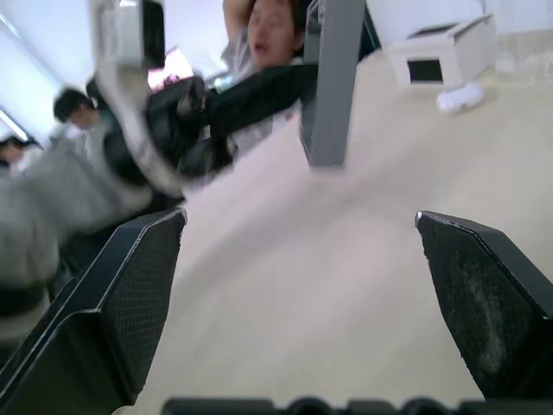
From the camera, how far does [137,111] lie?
0.628ft

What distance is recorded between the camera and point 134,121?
190 mm

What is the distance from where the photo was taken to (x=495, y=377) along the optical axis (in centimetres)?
6.7

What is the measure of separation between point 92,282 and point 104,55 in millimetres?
166

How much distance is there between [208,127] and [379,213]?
0.735ft

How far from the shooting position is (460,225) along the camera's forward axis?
8.0 centimetres

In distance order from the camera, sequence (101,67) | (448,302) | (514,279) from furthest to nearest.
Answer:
(101,67) → (448,302) → (514,279)

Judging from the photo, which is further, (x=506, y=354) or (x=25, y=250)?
(x=25, y=250)

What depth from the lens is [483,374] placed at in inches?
2.78

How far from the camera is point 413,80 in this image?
0.537m

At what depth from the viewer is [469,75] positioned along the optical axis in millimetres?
473

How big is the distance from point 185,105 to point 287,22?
3.017ft

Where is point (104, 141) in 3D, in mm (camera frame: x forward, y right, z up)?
(206, -107, 40)

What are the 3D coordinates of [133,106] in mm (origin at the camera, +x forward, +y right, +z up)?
(190, -82, 56)

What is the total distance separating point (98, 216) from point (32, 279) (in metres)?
0.062

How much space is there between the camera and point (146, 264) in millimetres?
73

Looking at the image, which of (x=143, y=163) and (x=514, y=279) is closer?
(x=514, y=279)

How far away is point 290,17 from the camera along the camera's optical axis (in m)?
0.978

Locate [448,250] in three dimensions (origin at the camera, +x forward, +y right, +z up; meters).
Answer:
(0.084, 0.043, -0.011)

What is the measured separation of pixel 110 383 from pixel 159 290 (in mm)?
22

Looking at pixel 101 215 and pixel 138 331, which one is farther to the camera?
pixel 101 215

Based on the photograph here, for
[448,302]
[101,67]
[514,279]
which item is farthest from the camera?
[101,67]
